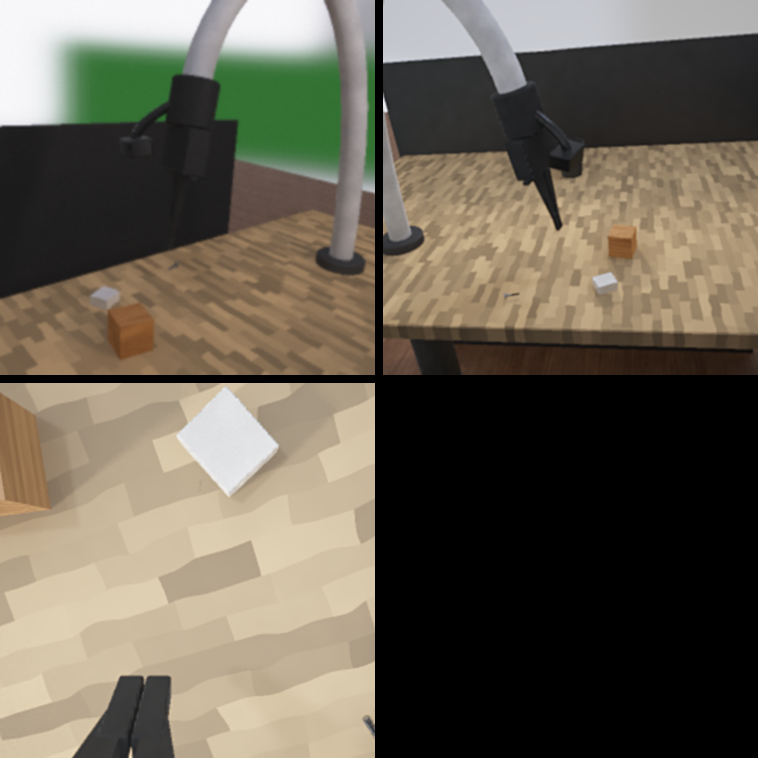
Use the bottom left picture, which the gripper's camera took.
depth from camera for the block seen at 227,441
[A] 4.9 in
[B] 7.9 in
B
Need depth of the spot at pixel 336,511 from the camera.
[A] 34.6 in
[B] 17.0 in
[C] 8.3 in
C
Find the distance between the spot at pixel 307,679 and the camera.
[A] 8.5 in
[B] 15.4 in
A
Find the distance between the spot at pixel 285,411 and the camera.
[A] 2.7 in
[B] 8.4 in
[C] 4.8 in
B
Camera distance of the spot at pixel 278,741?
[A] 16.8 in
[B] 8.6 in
B
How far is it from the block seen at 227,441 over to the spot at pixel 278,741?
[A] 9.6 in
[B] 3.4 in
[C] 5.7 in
C
